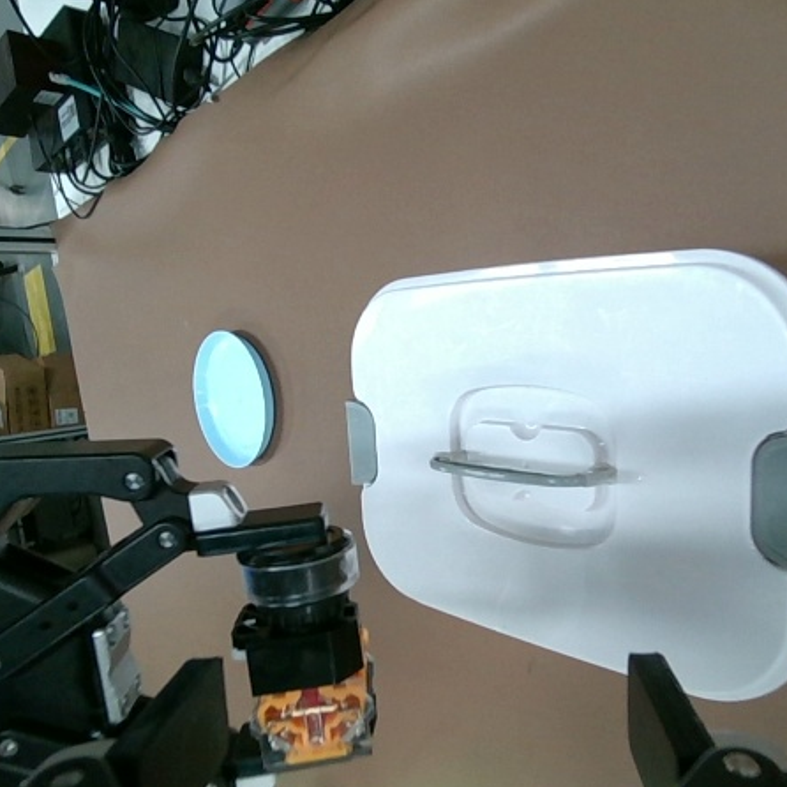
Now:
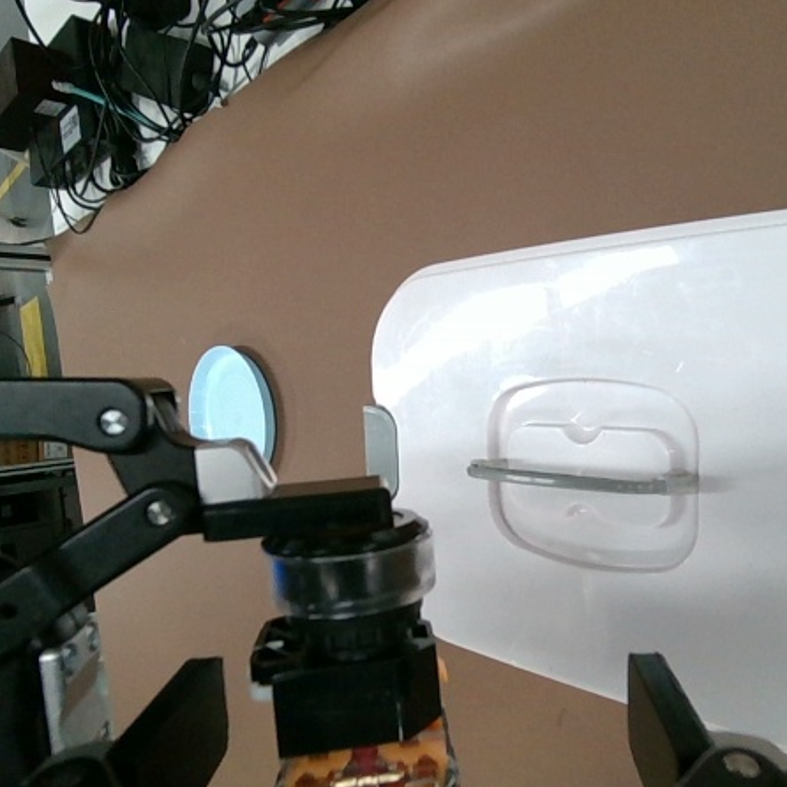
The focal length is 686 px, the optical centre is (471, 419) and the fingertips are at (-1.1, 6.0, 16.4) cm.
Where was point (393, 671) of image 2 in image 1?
[327, 640]
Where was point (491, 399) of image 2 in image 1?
[452, 399]
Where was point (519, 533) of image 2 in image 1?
[477, 513]
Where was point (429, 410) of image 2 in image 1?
[401, 406]
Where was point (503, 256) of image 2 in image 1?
[459, 276]
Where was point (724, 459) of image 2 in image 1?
[635, 457]
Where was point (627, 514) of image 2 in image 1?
[561, 500]
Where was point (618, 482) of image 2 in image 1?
[551, 477]
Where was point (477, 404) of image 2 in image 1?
[441, 403]
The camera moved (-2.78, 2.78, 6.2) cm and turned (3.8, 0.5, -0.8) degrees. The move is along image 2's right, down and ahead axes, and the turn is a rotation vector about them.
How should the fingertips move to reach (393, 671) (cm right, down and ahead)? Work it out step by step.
Match in image 1: (327, 640)
Lens distortion: small
Corrected for the turn = (327, 640) rotated by (-3.8, -0.5, 0.8) degrees = (314, 690)
Shift in x = 314 - 393 = -79 px
Pixels from centre = 314 - 471 = -157 px
Depth = (focal length * move right - pixels from centre * move ahead) / shift = (686 * (-2.78) - (-157) * 6.2) / (-79) = (-1907.08 - (-973.4)) / (-79) = -933.68 / (-79) = 11.8 cm
Right of the camera = (x - centre x) * depth / focal length = (393 - 471) * 11.8 / 686 = -1.3 cm
Down from the camera = (y - centre y) * depth / focal length = (671 - 419) * 11.8 / 686 = 4.3 cm
From the fingertips = (right, down, depth) - fingertips = (-1.3, 4.3, 11.8) - (-1.1, 6.0, 16.4) = (-0.2, -1.7, -4.6) cm
Between the fingers? no
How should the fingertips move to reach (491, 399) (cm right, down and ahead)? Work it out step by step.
Match in image 1: (452, 399)
Lens distortion: small
Corrected for the turn = (452, 399) rotated by (-3.8, -0.5, 0.8) degrees = (446, 444)
Shift in x = 446 - 491 = -45 px
Pixels from centre = 446 - 471 = -25 px
Depth = (focal length * move right - pixels from centre * move ahead) / shift = (686 * (-2.78) - (-25) * 6.2) / (-45) = (-1907.08 - (-155)) / (-45) = -1752.08 / (-45) = 38.9 cm
Right of the camera = (x - centre x) * depth / focal length = (491 - 471) * 38.9 / 686 = 1.1 cm
Down from the camera = (y - centre y) * depth / focal length = (399 - 419) * 38.9 / 686 = -1.1 cm
From the fingertips = (right, down, depth) - fingertips = (1.1, -1.1, 38.9) - (-1.1, 6.0, 16.4) = (2.2, -7.1, 22.5) cm
Between the fingers? no
